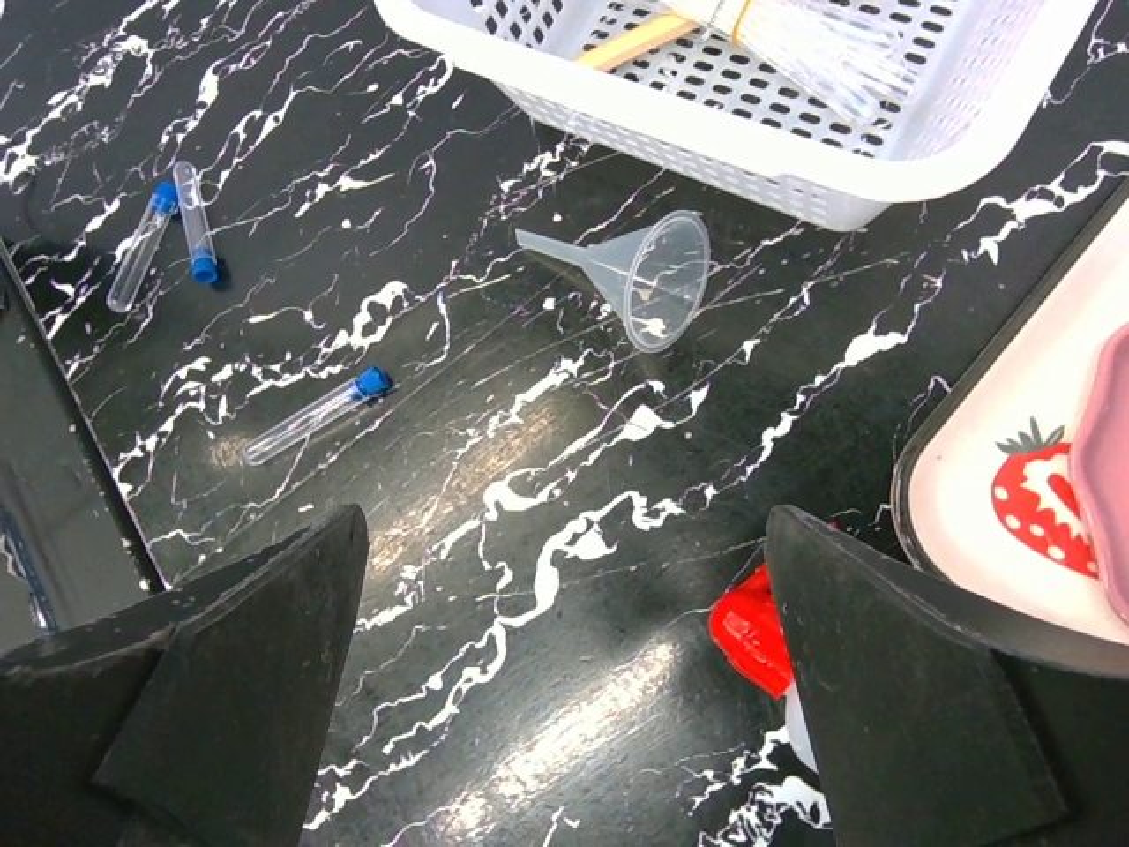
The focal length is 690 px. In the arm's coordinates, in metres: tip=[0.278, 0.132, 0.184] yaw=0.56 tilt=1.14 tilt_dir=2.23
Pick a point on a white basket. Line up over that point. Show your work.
White basket: at (708, 113)
Going straight down, the gripper lands at: (649, 570)
Gap right in the image ≈ 0.037 m
Gap up in the image ≈ 0.149 m
Image right, in the arm's axes = (cos(yaw), sin(yaw)) = (cos(0.56), sin(0.56)) = (0.847, 0.531)
Image up, in the arm's axes = (-sin(yaw), cos(yaw)) = (-0.531, 0.847)
Move = gap right × image right + gap up × image up = 0.037 × (0.847, 0.531) + 0.149 × (-0.531, 0.847) = (-0.048, 0.146) m
Target = tip + move = (0.278, 0.132) + (-0.048, 0.146) = (0.230, 0.278) m
Length of the move = √((-0.048)² + 0.146²) = 0.154 m
Lined up before moving (within 0.02 m)? 0.154 ≥ 0.02, so no
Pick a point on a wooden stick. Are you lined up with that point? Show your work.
Wooden stick: at (613, 53)
Going straight down, the gripper lands at: (649, 570)
Gap right in the image ≈ -0.007 m
Gap up in the image ≈ 0.259 m
Image right, in the arm's axes = (cos(yaw), sin(yaw)) = (cos(0.56), sin(0.56)) = (0.847, 0.531)
Image up, in the arm's axes = (-sin(yaw), cos(yaw)) = (-0.531, 0.847)
Move = gap right × image right + gap up × image up = -0.007 × (0.847, 0.531) + 0.259 × (-0.531, 0.847) = (-0.143, 0.216) m
Target = tip + move = (0.278, 0.132) + (-0.143, 0.216) = (0.135, 0.348) m
Length of the move = √((-0.143)² + 0.216²) = 0.259 m
Lined up (within 0.02 m)? 0.259 ≥ 0.02, so no
